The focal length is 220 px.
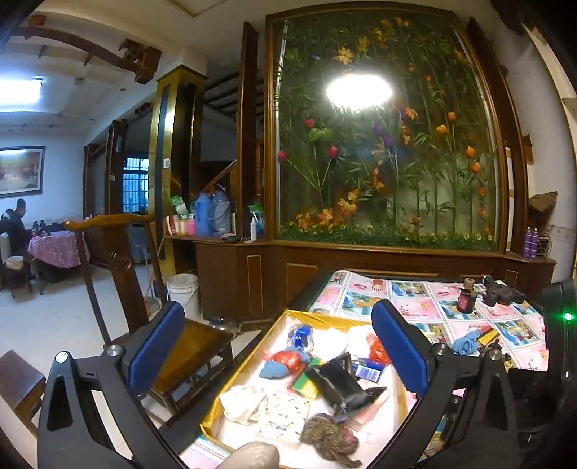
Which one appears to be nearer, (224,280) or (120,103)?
(224,280)

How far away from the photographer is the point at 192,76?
187.0 cm

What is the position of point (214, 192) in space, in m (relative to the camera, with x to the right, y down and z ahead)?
(-0.519, -0.364, 1.761)

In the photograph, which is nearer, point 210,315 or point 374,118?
point 374,118

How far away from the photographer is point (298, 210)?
160.9cm

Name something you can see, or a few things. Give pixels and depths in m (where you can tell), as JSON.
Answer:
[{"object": "wooden chair", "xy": [119, 289], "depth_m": 0.713}, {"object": "yellow-rimmed box", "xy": [230, 387], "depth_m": 0.237}, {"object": "white cloth", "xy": [241, 403], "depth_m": 0.200}, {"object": "black pouch", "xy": [336, 385], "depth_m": 0.219}, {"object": "blue cloth", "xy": [467, 340]}]

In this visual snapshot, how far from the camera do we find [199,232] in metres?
1.75

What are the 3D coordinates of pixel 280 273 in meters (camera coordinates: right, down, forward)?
(0.020, 0.268, 1.635)

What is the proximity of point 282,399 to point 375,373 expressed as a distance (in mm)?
135

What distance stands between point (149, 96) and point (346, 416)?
3.34 metres

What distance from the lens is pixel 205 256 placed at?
5.505 feet

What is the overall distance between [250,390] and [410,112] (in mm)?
1685

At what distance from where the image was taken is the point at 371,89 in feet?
4.02

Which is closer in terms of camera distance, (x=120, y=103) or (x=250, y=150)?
(x=250, y=150)

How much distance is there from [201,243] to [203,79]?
1.93m

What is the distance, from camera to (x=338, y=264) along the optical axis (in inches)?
56.98

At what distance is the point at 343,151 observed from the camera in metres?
1.39

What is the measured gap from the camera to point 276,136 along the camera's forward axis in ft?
5.05
